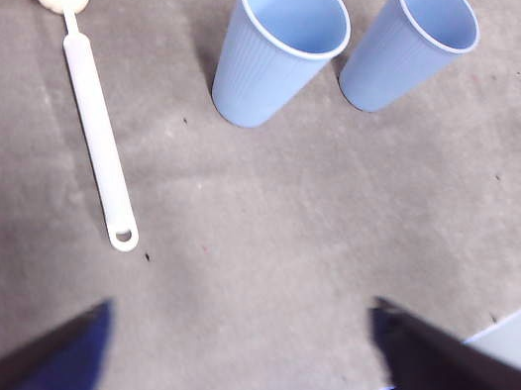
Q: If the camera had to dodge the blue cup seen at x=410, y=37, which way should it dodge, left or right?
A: Left.
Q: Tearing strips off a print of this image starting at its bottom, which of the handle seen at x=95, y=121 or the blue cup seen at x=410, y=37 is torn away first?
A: The handle.
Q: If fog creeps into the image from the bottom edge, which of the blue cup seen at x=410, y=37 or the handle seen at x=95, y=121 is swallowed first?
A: The handle.
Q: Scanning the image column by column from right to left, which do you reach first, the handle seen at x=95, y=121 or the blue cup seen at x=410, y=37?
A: The blue cup.
